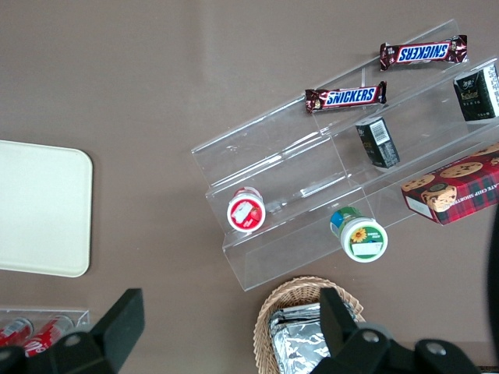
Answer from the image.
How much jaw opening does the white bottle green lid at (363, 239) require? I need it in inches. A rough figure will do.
Maybe 2 inches.
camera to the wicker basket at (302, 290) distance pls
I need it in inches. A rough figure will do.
Roughly 24 inches from the viewpoint.
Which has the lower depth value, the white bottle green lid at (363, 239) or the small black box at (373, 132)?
The nearer one is the white bottle green lid.
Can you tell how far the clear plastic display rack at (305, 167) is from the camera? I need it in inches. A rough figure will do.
That's 23 inches.
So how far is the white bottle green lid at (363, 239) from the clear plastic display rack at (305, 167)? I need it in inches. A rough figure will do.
My estimate is 10 inches.
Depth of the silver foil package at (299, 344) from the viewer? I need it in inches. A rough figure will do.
Estimated at 21 inches.
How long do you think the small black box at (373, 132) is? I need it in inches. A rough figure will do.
3 inches, roughly.
